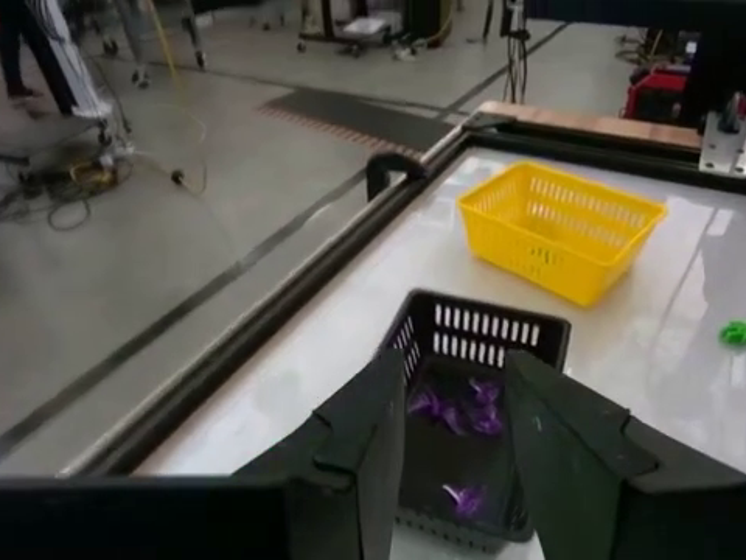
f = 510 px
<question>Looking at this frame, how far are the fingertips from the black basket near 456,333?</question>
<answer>25.1 centimeters.</answer>
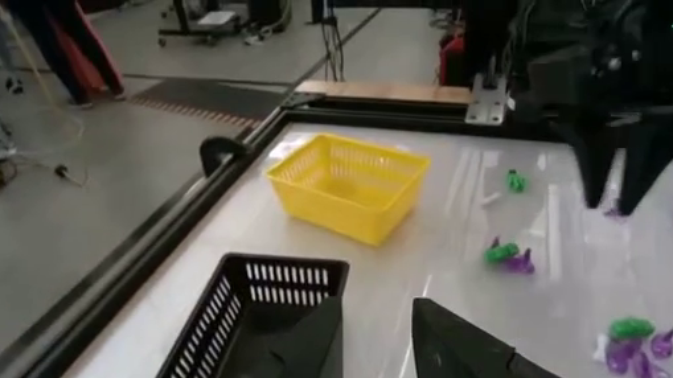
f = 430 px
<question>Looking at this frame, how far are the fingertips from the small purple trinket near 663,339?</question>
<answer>33.4 centimeters.</answer>
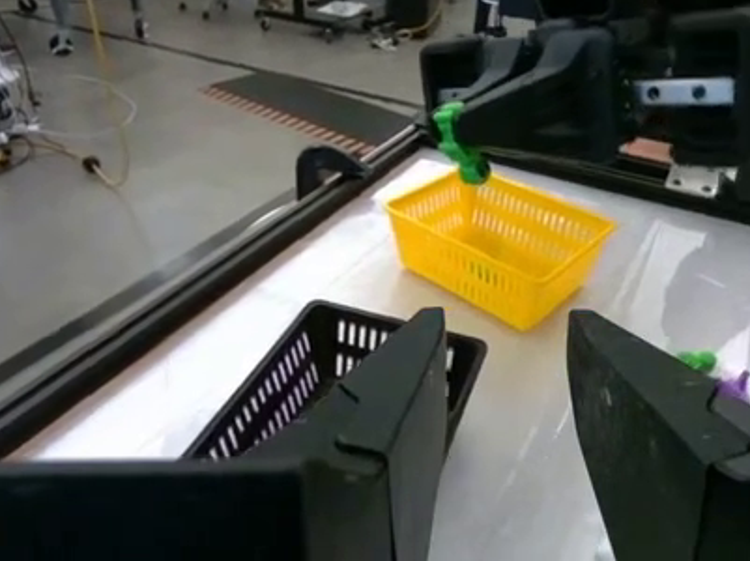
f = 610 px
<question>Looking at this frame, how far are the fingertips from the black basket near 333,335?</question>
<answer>27.8 centimeters.</answer>
